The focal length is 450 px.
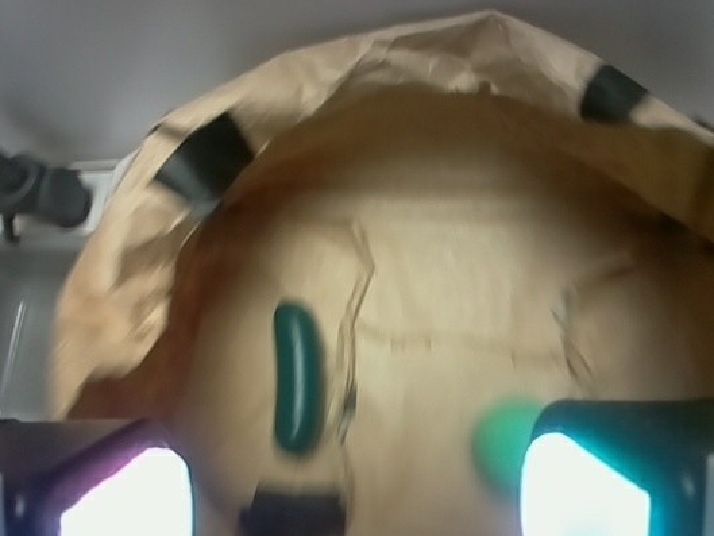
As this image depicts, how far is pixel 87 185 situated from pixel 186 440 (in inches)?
7.87

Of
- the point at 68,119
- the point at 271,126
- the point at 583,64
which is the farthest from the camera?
the point at 68,119

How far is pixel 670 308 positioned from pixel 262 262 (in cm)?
20.3

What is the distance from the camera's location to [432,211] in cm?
23.7

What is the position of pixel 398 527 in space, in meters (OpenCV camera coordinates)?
(0.020, 0.120, 0.199)

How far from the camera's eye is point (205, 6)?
0.615 ft

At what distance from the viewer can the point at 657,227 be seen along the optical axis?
8.47 inches

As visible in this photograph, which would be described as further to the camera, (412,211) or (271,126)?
(412,211)

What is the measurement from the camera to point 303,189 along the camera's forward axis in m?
0.24

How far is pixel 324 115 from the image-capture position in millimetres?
175

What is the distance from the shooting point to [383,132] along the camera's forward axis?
0.21 meters

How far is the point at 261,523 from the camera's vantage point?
20.6 centimetres

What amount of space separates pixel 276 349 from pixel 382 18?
15.3 cm

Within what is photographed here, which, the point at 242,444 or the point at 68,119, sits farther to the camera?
the point at 68,119

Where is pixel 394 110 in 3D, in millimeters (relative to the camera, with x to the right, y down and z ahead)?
(16, -65, 188)

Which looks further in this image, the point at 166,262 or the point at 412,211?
the point at 412,211

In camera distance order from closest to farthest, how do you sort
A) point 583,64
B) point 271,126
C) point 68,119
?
point 583,64, point 271,126, point 68,119

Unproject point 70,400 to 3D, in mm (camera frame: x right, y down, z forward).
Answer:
(-95, 44, 137)

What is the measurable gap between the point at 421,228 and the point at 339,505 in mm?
144

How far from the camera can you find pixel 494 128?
0.670ft

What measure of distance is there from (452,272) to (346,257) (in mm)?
56

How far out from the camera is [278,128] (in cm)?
16.8

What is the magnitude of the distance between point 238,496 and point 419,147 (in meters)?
0.20
